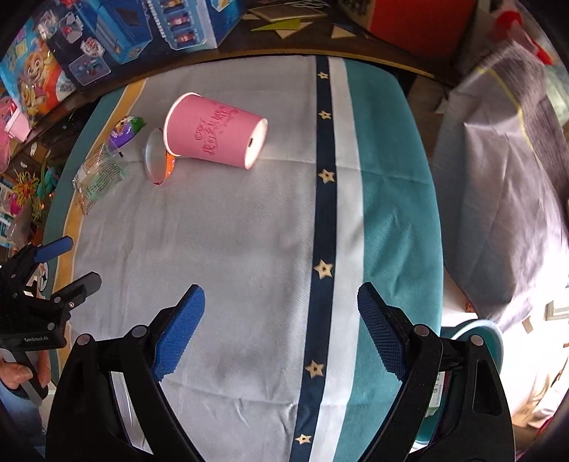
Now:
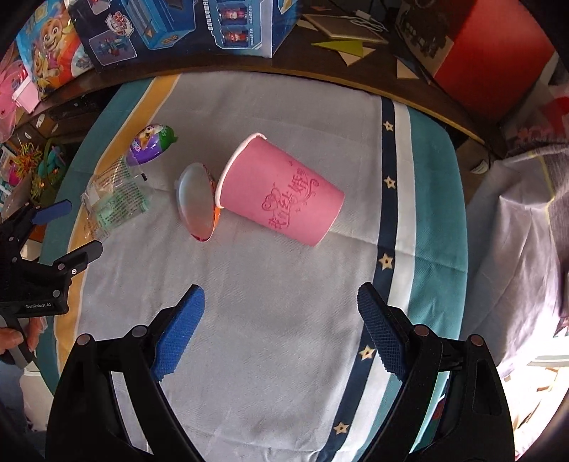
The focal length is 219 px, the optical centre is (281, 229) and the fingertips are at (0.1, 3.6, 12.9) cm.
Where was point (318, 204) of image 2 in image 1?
[238, 125]
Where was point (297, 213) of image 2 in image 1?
[221, 134]
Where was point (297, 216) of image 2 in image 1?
[221, 137]
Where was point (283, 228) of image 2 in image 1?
[215, 152]
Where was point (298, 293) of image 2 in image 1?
[241, 213]
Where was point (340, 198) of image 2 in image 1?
[257, 119]
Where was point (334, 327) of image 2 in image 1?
[282, 242]
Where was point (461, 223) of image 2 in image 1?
[413, 140]
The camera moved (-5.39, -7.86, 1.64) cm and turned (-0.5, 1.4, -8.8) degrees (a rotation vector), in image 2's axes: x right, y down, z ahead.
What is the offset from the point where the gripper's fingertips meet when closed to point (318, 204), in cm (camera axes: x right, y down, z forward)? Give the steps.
In image 1: (238, 125)
Lens distortion: too large to triangulate
Estimated depth ≈ 15.1 cm
Right of the camera = (x - centre x) * depth / focal length = (318 - 281) * 15.1 / 219 = 2.6 cm
Down from the camera = (y - centre y) * depth / focal length = (204 - 229) * 15.1 / 219 = -1.7 cm
From the fingertips = (right, down, depth) - fingertips = (2.6, -1.7, 15.1) - (0.1, 3.6, 12.9) = (2.5, -5.3, 2.2) cm
Would the fingertips close on that exact spot? no
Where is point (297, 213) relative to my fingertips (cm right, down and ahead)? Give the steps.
In image 1: (221, 134)
Lens distortion: too large to triangulate
Estimated depth ≈ 15.2 cm
Right of the camera = (x - centre x) * depth / focal length = (297 - 281) * 15.2 / 219 = 1.1 cm
Down from the camera = (y - centre y) * depth / focal length = (213 - 229) * 15.2 / 219 = -1.1 cm
From the fingertips = (right, down, depth) - fingertips = (1.1, -1.1, 15.2) - (0.1, 3.6, 12.9) = (1.0, -4.7, 2.3) cm
Would the fingertips close on that exact spot? no
